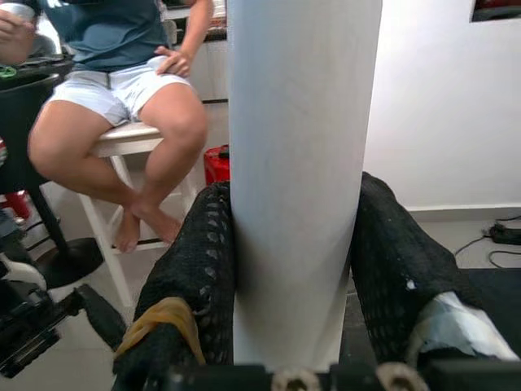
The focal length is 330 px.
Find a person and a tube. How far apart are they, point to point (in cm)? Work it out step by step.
Person: at (122, 74), depth ≈ 95.8 cm
Tube: at (299, 162), depth ≈ 6.6 cm
Offset in the image plane ≈ 53.3 cm
Depth offset = 95.8 - 6.6 = 89.2 cm
Straight-line distance = sqrt(offset in the image plane^2 + depth offset^2) = sqrt(53.3^2 + 89.2^2) = 103.9 cm
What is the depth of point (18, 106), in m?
0.937
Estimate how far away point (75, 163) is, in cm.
86.1
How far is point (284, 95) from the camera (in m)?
0.062
